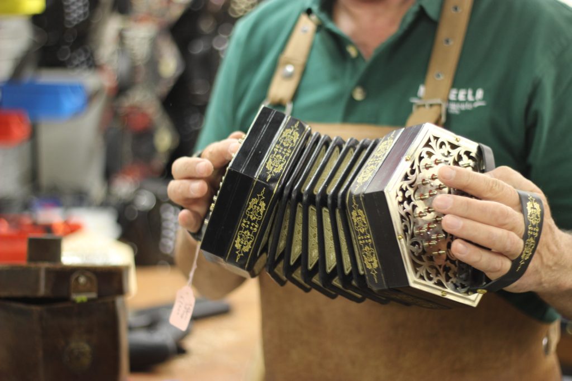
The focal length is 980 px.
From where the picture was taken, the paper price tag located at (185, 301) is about 37 inches away.
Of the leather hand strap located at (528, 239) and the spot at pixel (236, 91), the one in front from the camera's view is the leather hand strap located at (528, 239).
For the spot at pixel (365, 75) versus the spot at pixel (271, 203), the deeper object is the spot at pixel (365, 75).
